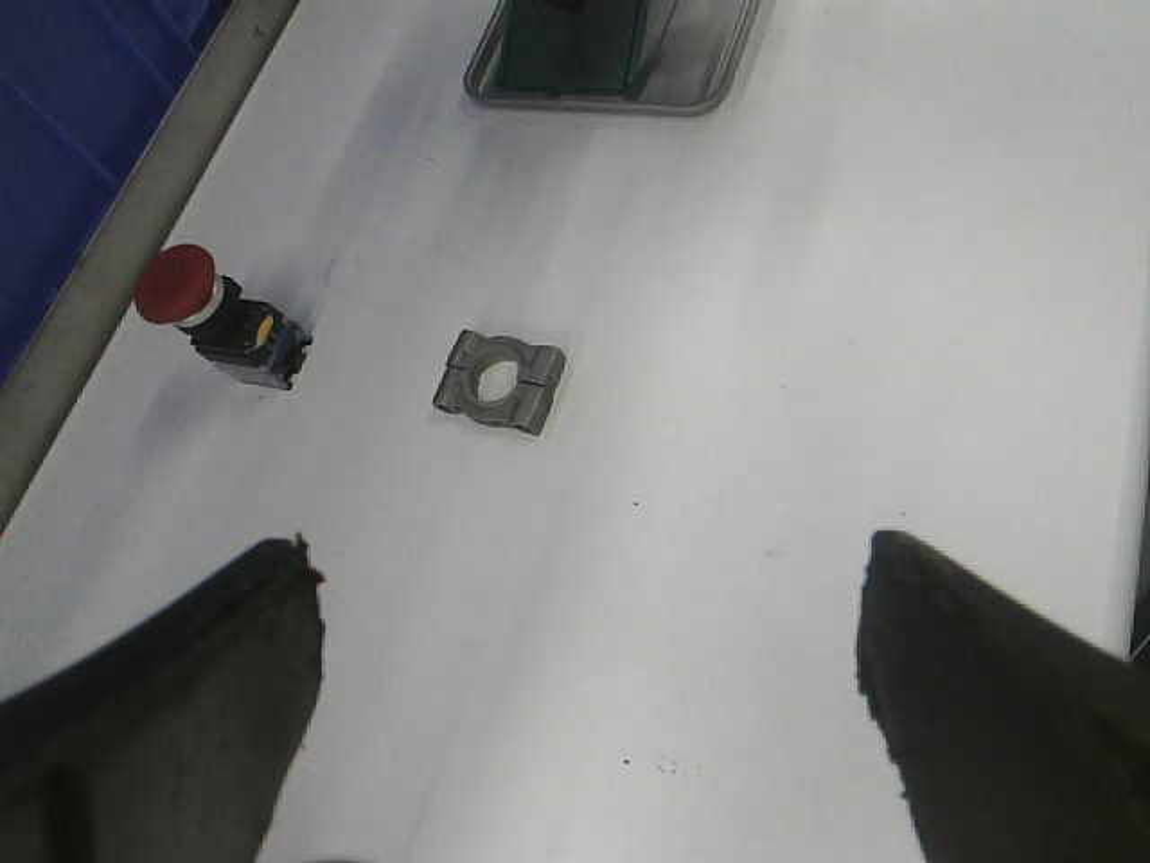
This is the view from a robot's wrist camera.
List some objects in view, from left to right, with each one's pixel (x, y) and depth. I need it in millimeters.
1. blue plastic bin: [87, 85]; 422 mm
2. red push button switch: [176, 284]; 356 mm
3. gray metal clamp: [527, 409]; 357 mm
4. gray metal tray: [694, 67]; 416 mm

